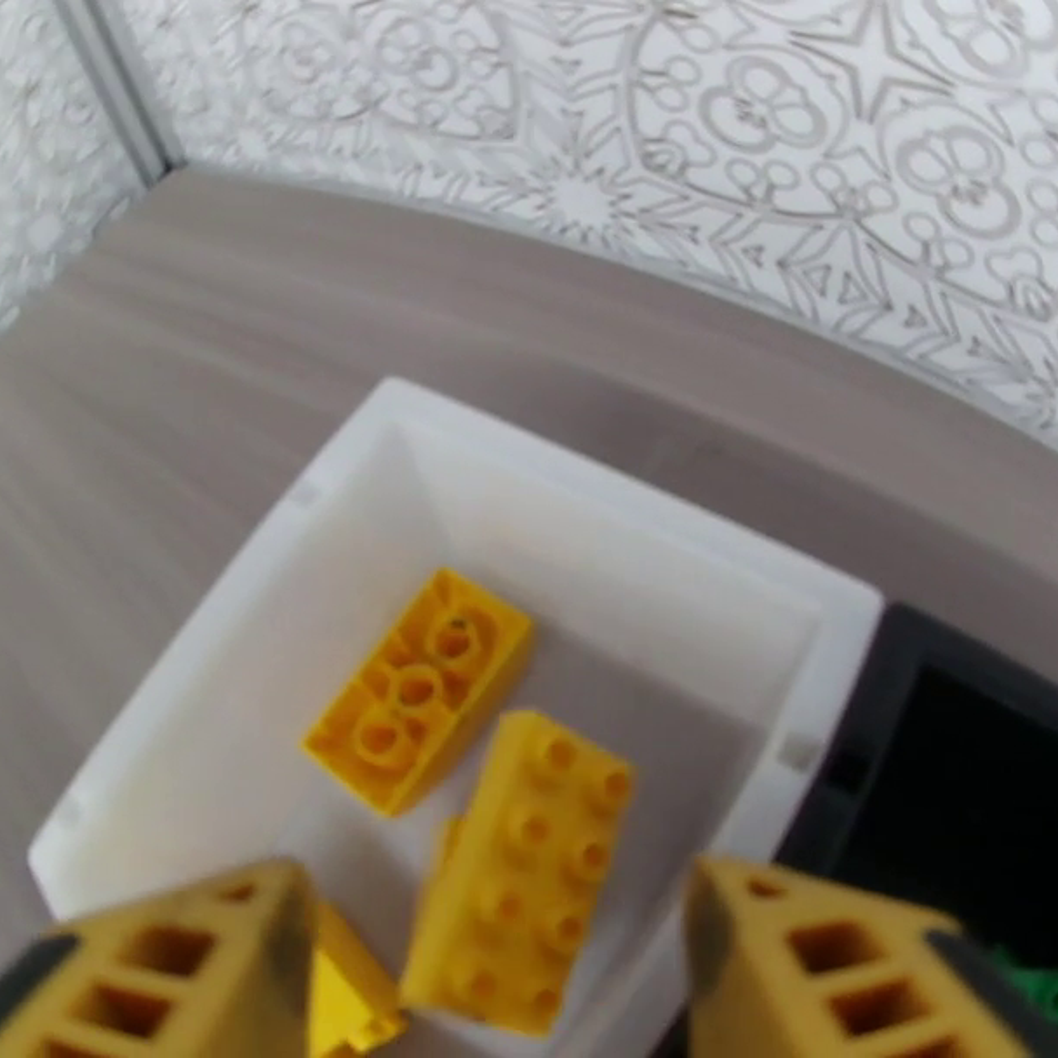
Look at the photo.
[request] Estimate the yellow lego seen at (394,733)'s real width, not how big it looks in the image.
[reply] roughly 1.4 inches
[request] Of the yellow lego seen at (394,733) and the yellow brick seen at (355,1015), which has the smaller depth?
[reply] the yellow brick
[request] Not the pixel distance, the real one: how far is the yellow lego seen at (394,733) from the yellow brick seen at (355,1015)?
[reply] roughly 3.1 inches
